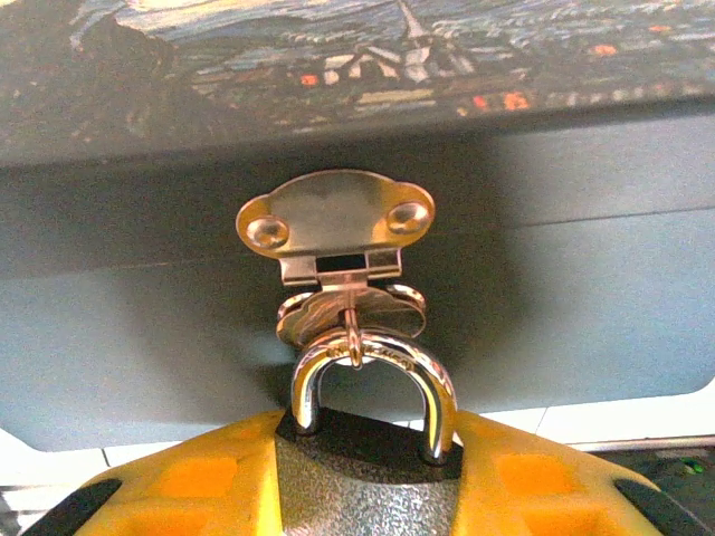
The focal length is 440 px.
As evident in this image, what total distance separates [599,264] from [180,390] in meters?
0.080

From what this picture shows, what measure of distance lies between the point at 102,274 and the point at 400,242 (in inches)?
1.74

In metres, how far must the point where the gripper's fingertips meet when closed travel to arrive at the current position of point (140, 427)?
0.048

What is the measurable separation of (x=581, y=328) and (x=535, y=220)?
32 millimetres

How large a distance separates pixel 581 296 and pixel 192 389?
75 millimetres

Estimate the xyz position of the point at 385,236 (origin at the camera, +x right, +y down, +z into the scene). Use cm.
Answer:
(0.4, -0.5, 6.3)

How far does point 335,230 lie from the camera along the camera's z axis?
0.061 meters

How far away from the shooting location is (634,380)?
0.099 meters

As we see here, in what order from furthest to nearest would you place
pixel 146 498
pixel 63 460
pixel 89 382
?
pixel 63 460
pixel 89 382
pixel 146 498

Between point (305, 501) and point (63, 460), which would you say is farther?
point (63, 460)

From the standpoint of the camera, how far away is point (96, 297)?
0.068 meters

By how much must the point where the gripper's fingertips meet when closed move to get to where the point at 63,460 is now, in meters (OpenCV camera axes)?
(-0.184, 0.084, 0.179)

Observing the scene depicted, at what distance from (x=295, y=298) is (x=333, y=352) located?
0.034ft

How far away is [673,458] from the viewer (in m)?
0.359

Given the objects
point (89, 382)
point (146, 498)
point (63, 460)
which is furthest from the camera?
point (63, 460)

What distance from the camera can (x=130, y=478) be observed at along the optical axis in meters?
0.064

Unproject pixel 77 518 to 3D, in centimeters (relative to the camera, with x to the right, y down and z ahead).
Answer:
(-3.5, 3.1, 5.5)

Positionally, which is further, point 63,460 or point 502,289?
point 63,460

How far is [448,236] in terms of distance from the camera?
0.065m

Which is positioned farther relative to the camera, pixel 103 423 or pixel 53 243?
pixel 103 423

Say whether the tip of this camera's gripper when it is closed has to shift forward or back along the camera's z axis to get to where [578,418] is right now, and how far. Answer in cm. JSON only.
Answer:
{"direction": "forward", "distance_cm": 22.6}

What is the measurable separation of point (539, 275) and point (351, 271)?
3.2 cm

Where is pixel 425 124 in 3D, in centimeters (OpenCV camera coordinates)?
(0.8, -1.8, 5.3)

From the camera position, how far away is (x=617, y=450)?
1.156ft

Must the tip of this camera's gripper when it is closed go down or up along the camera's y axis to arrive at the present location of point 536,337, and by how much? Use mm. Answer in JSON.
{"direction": "up", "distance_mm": 21}

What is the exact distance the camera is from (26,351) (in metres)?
0.077

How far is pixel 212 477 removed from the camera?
7.1 centimetres
